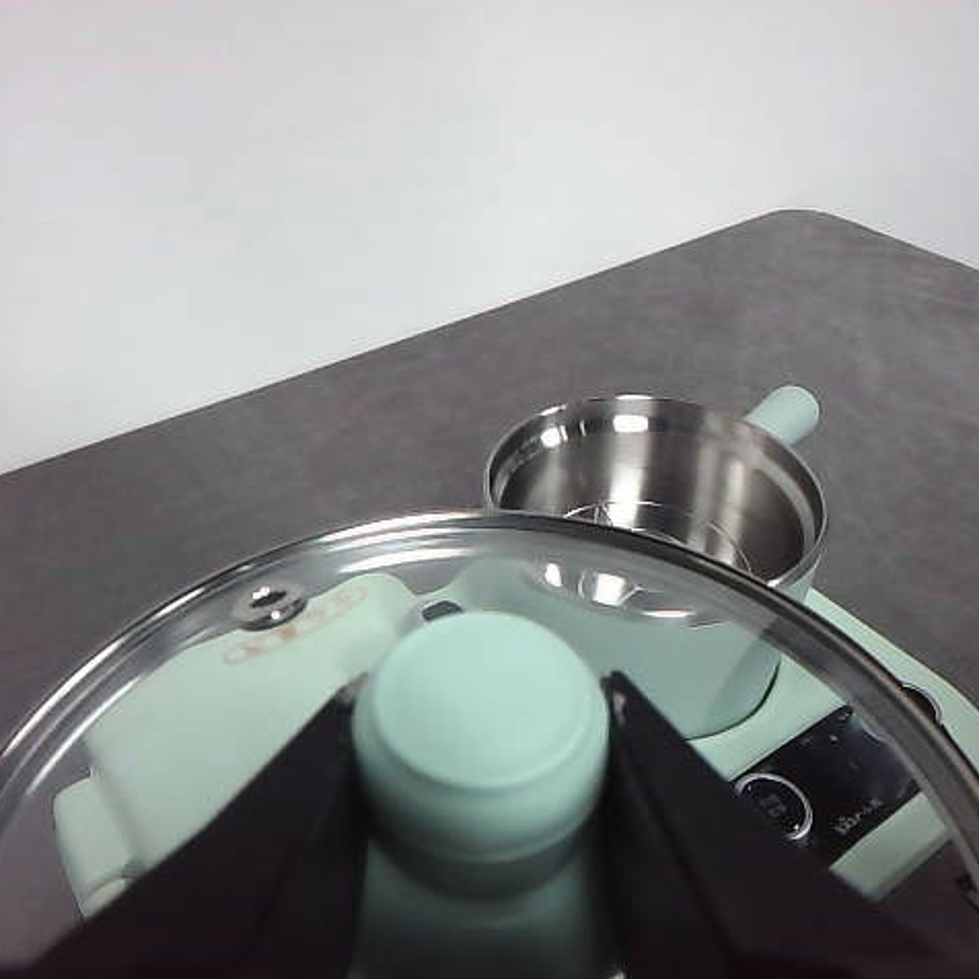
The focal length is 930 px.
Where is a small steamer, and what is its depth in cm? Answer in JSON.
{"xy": [655, 488], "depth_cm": 49.2}
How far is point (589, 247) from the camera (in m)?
0.928
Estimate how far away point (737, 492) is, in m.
0.470
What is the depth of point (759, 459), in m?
0.462
